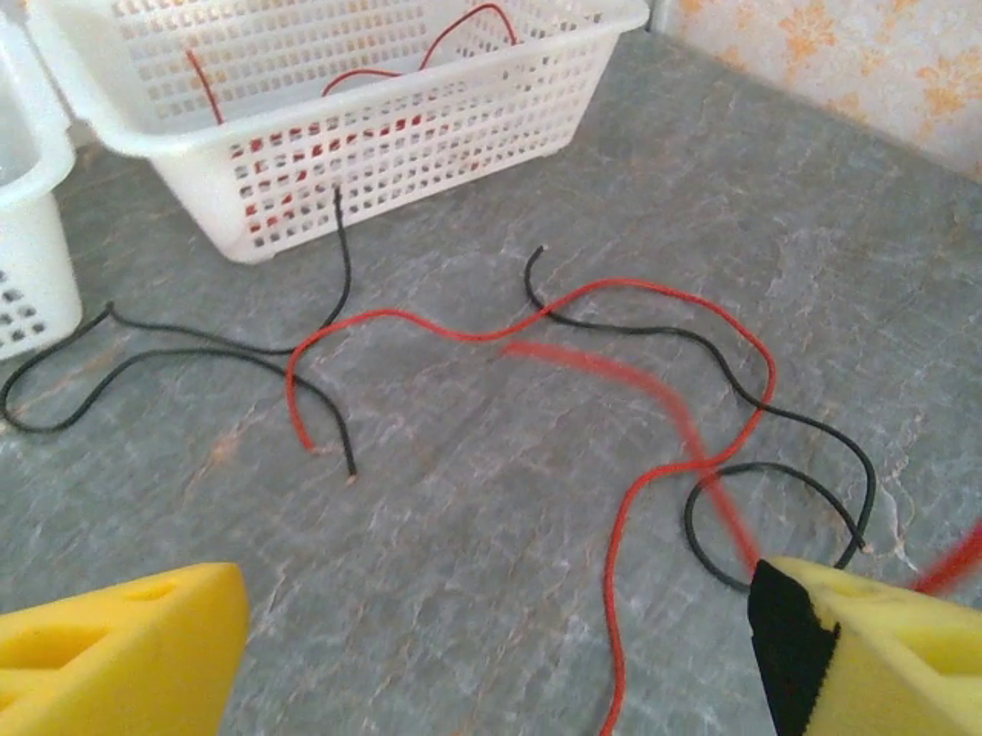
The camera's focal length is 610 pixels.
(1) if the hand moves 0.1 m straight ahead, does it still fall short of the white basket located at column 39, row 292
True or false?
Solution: true
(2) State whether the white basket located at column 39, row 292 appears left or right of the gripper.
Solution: Easy: left.
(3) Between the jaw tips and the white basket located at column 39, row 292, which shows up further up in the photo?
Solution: The white basket located at column 39, row 292 is further up in the photo.
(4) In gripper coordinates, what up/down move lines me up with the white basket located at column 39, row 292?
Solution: Go 0.022 m down.
